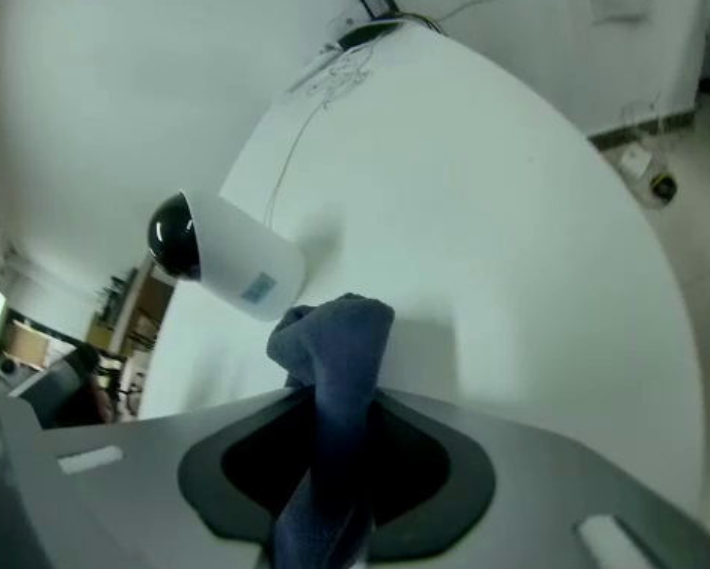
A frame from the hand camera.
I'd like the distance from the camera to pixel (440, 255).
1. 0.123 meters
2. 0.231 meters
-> 1.
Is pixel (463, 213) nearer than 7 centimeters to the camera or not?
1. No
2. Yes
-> 1.
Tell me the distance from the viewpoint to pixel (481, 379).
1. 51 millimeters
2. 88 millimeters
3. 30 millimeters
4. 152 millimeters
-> 2.
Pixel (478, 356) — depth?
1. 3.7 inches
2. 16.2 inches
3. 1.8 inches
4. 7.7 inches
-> 1.
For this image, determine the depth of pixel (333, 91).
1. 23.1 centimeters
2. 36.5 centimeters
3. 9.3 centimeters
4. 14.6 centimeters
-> 2.
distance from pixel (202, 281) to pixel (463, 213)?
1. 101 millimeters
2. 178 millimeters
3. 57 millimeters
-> 2.
